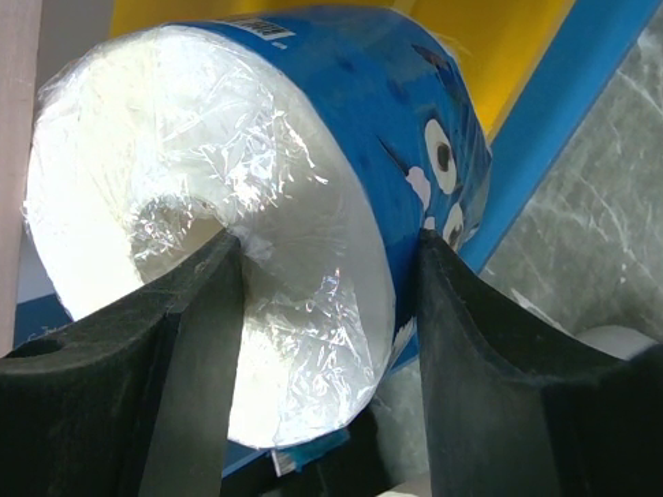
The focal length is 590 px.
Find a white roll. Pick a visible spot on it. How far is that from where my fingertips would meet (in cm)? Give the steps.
Where the fingertips would meet: at (330, 241), depth ≈ 14.9 cm
White roll: at (183, 142), depth ≈ 13.5 cm
Forward = object depth - fingertip depth = 13.5 - 14.9 = -1.4 cm
Right of the fingertips ≈ -3.3 cm
Down from the fingertips ≈ -2.4 cm
Distance = sqrt(forward^2 + right^2 + down^2) = sqrt((-1.4)^2 + (-3.3)^2 + (-2.4)^2) = 4.3 cm
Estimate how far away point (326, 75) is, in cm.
13.2
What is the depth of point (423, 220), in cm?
14.5
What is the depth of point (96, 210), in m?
0.154
